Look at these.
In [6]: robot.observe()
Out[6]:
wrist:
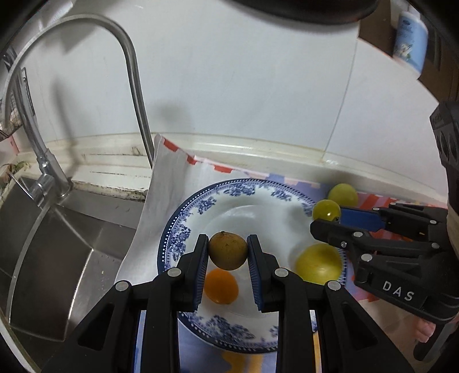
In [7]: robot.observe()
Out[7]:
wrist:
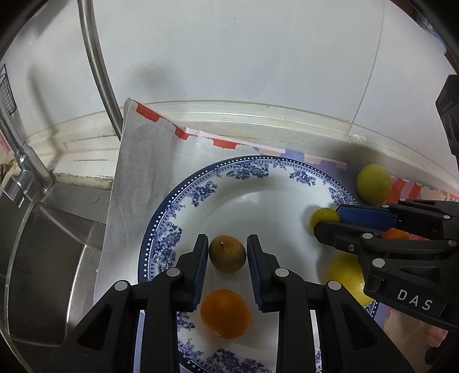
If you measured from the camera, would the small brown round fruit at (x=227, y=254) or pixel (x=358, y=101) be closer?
The small brown round fruit at (x=227, y=254).
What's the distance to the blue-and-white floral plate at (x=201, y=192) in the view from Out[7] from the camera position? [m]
Around 0.161 meters.
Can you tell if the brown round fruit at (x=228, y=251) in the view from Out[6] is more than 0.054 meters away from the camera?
Yes.
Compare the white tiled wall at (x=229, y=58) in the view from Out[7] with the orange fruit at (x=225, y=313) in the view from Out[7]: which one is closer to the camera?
The orange fruit.
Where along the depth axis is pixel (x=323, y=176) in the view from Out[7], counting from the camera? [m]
Around 0.173 meters.
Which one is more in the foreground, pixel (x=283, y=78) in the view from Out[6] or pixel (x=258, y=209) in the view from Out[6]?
Pixel (x=283, y=78) in the view from Out[6].
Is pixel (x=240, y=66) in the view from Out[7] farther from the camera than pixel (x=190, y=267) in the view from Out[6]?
Yes.
